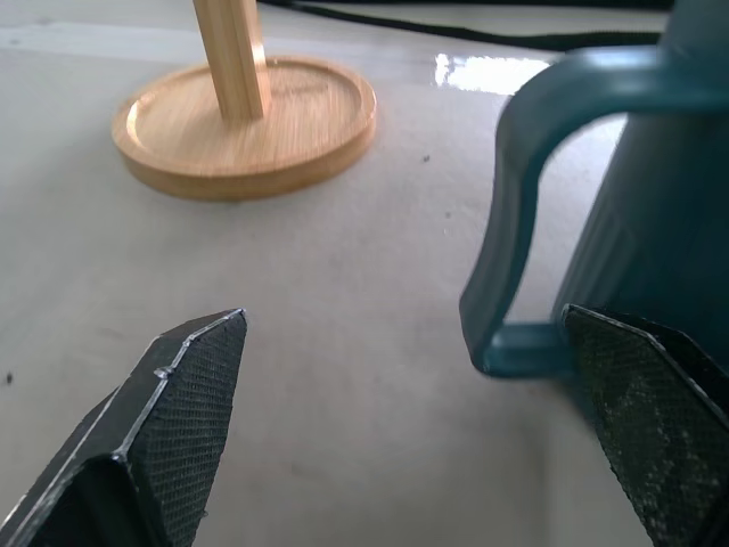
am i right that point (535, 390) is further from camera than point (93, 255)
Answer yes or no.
no
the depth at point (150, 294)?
approximately 15.0 cm
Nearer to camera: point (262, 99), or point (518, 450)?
point (518, 450)
